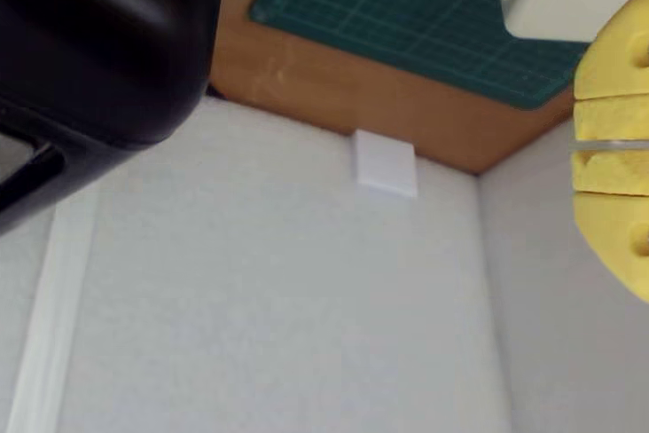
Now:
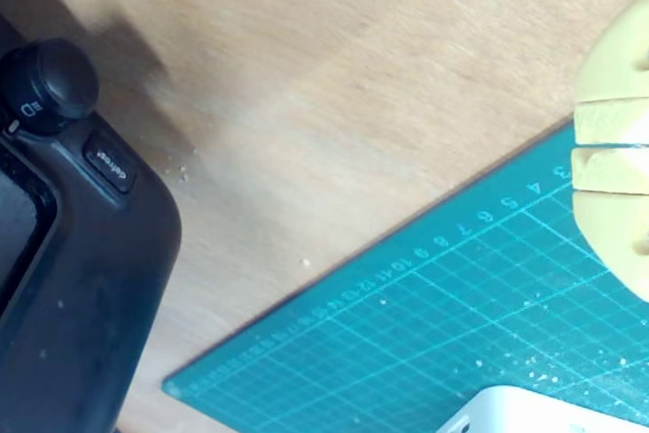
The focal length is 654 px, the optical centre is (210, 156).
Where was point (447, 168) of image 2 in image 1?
out of view
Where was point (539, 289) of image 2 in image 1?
out of view
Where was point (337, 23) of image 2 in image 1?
out of view
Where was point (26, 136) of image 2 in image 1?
out of view
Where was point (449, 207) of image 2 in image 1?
out of view
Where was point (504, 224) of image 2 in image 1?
out of view
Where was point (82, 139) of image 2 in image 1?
out of view
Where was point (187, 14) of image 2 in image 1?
out of view
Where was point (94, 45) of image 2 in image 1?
out of view
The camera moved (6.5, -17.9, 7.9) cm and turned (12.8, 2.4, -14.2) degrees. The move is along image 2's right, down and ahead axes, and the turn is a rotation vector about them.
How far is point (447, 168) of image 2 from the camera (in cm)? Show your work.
In image 1: out of view, so can't triangulate
Depth ≈ 32.8 cm
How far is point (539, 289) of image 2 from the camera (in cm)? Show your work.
In image 1: out of view, so can't triangulate
Depth ≈ 36.0 cm
